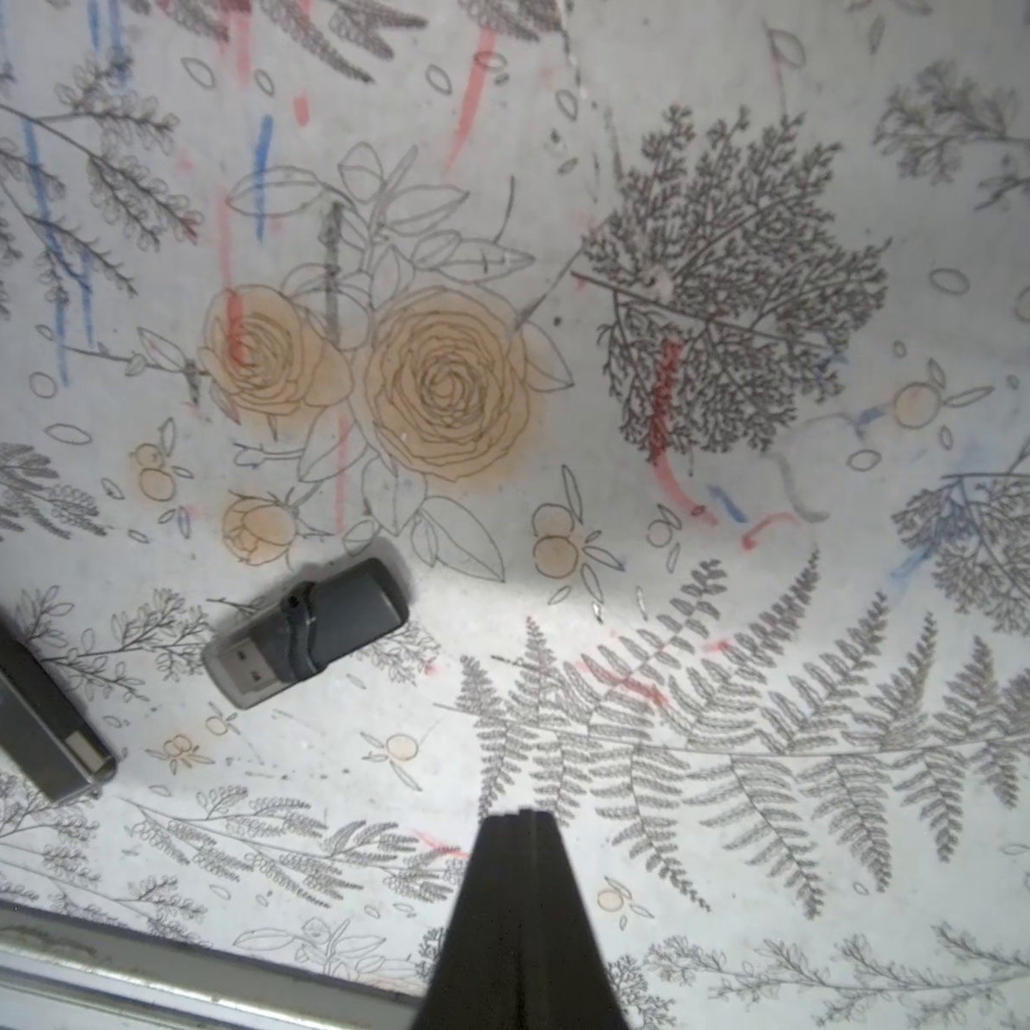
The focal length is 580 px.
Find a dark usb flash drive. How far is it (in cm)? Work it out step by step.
Location: (349, 609)
Edge pixels: (284, 596), (324, 667)
Apparent span = sqrt((324 - 284)^2 + (667 - 596)^2) = 81 px
Actual span: about 1.9 cm
Depth = focal length * actual span / apparent span = 580 * 1.9 / 81 = 13.6 cm
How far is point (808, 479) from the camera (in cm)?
12.7
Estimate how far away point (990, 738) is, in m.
0.141
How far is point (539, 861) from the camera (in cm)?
8.0
